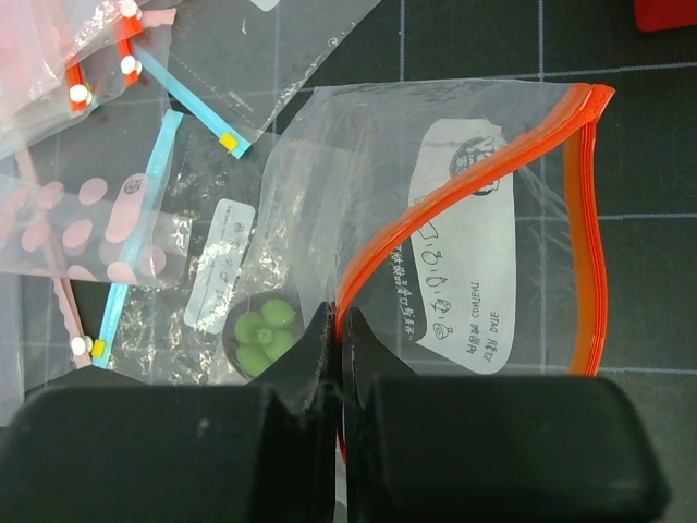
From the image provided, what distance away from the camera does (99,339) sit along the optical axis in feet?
1.188

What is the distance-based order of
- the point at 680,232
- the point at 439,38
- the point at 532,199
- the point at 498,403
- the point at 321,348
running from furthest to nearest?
the point at 439,38 > the point at 680,232 > the point at 532,199 > the point at 321,348 > the point at 498,403

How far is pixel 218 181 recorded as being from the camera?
1.157 ft

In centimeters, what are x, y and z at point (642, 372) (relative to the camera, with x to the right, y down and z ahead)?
(20.4, 7.5, 29.5)

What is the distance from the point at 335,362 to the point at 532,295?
25.0 cm

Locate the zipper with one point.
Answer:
(590, 218)

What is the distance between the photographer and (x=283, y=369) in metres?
0.090

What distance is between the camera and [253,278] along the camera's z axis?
0.341 m

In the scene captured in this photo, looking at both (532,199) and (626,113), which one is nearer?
(532,199)

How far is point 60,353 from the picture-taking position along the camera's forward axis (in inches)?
14.56

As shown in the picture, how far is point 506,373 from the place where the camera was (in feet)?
1.014

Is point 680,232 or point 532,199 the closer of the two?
point 532,199

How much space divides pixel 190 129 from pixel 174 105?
2.6 centimetres

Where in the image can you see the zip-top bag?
(468, 251)

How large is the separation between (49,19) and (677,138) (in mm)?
504

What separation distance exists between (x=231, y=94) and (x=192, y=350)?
0.215 m

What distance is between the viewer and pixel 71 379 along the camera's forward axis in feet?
1.207

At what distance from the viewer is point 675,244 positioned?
0.295 meters

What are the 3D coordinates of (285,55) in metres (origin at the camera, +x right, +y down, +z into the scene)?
(-0.052, -0.171, 0.350)
